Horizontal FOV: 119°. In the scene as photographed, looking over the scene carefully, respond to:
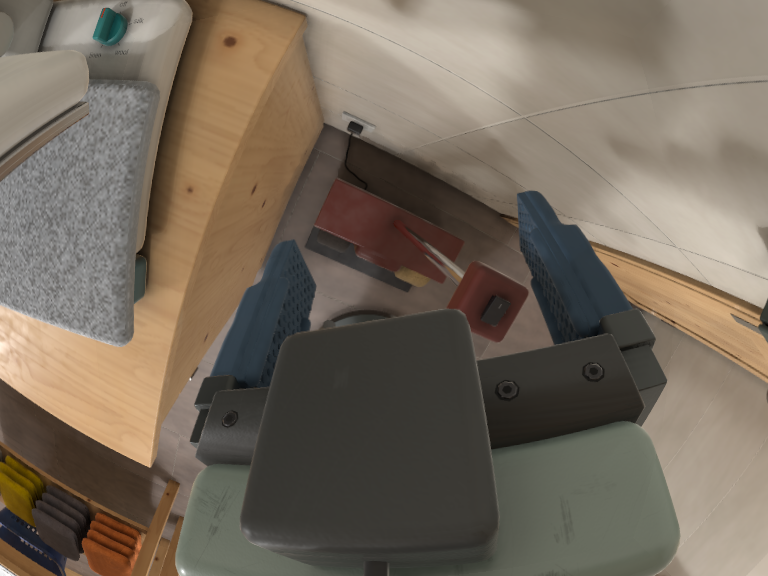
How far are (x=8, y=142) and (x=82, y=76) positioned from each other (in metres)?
0.064

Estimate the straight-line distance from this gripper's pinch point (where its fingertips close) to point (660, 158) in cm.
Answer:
24.1

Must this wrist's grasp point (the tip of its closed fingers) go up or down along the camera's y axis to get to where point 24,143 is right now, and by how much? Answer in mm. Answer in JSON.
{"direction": "up", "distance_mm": 55}

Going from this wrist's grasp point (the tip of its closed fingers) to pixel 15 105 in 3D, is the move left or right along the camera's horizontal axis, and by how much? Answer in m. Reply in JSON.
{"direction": "left", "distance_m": 0.184}

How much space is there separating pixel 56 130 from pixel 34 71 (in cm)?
4.1

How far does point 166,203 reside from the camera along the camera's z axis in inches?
12.95

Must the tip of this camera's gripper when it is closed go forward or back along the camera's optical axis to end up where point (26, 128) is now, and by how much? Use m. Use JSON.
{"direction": "back", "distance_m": 0.047}

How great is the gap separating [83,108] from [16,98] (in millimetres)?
64

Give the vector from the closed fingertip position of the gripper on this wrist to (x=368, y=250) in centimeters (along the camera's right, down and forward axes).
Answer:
(-5.3, -8.1, 83.6)

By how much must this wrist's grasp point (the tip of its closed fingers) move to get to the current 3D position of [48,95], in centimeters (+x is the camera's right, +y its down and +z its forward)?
(-18.5, -8.0, -4.1)

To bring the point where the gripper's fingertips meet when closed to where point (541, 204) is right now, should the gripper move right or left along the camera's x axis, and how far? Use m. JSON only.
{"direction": "right", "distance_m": 0.048}

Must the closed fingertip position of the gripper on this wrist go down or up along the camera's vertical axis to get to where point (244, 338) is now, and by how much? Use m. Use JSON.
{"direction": "down", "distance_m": 0.036}

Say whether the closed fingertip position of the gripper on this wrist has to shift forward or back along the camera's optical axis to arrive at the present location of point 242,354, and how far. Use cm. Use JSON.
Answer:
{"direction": "back", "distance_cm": 4.9}

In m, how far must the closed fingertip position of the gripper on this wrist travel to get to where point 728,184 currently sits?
0.254

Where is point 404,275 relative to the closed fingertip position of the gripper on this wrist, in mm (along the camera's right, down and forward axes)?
(49, -17, 928)

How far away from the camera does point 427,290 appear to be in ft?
4.387

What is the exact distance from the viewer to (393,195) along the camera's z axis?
121.9 centimetres

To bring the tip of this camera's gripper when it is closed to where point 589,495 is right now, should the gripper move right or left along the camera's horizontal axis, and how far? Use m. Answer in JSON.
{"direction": "right", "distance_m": 0.021}

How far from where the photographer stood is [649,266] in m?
0.582

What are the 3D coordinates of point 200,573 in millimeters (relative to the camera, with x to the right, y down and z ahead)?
(-34, 53, 48)
